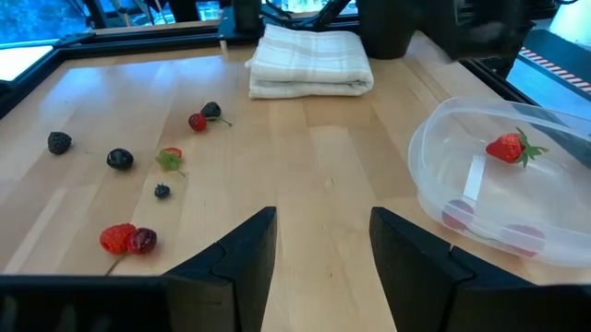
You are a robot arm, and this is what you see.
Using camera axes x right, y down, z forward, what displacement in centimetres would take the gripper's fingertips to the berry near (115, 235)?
(-16.2, 3.6, 13.7)
